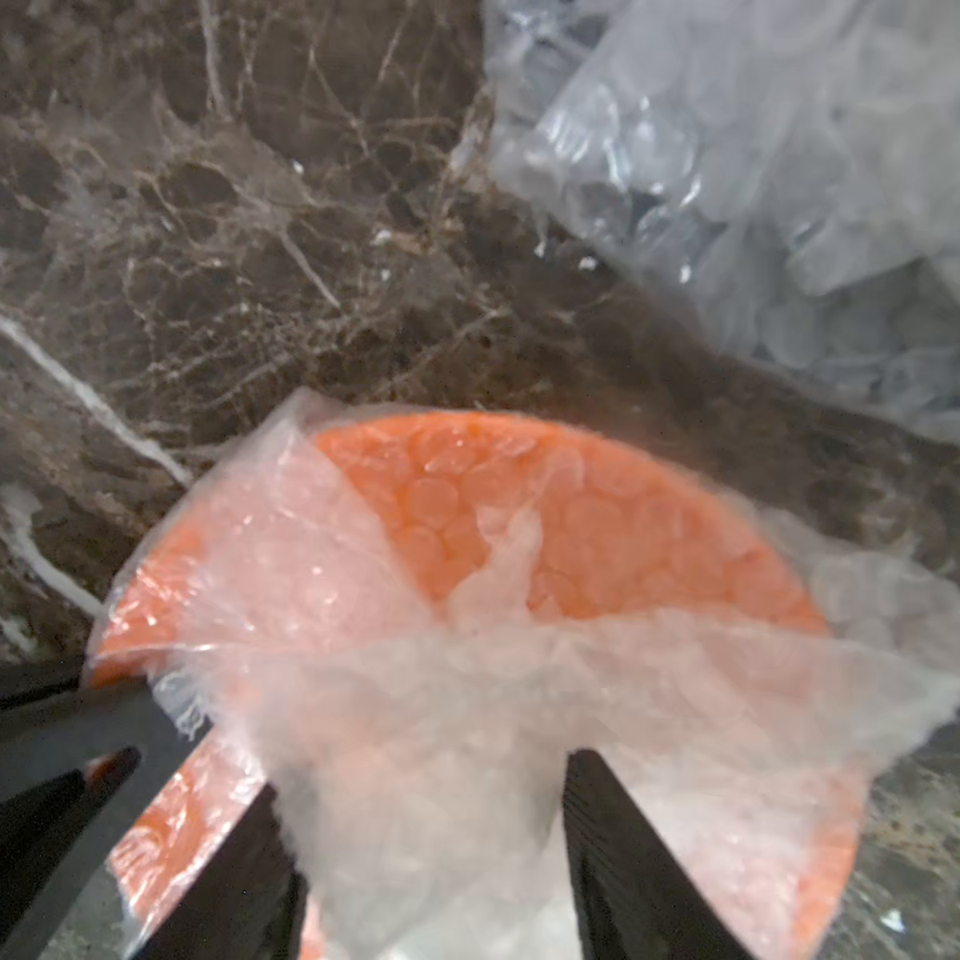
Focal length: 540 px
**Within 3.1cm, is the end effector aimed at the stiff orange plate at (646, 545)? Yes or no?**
no

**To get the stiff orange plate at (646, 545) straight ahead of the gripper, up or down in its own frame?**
up

